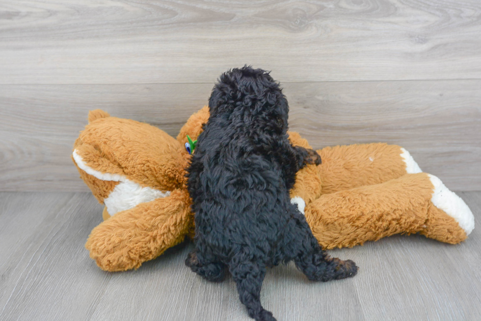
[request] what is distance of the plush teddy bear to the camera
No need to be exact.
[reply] The picture puts the plush teddy bear at a depth of 0.69 m.
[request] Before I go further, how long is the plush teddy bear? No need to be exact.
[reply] The true length of the plush teddy bear, not its pixel size, is 0.53 m.
